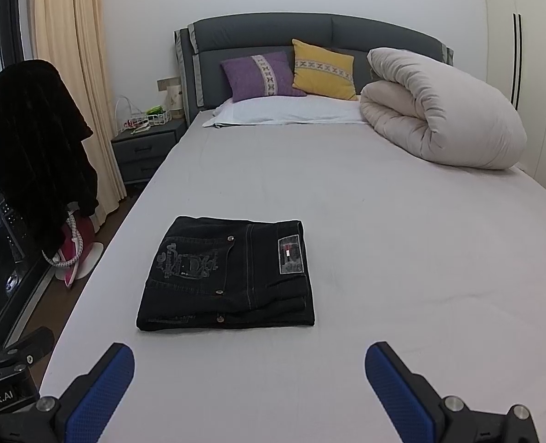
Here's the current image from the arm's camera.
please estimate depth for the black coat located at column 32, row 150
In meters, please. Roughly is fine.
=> About 1.15 m.
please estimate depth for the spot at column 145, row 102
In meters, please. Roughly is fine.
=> About 2.71 m.
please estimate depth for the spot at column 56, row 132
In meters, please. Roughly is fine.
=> About 1.29 m.
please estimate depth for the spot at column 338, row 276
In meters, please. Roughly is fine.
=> About 0.52 m.
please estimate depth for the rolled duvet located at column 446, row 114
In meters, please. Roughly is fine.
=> About 1.01 m.
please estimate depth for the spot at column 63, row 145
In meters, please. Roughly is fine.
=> About 1.34 m.
